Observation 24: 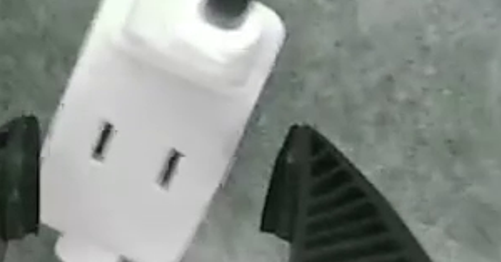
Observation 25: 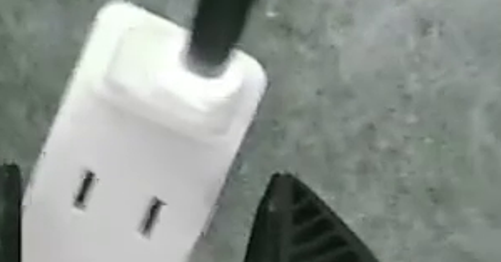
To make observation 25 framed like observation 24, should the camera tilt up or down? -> down
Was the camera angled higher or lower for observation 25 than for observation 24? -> higher
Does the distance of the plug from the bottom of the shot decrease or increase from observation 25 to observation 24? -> increase
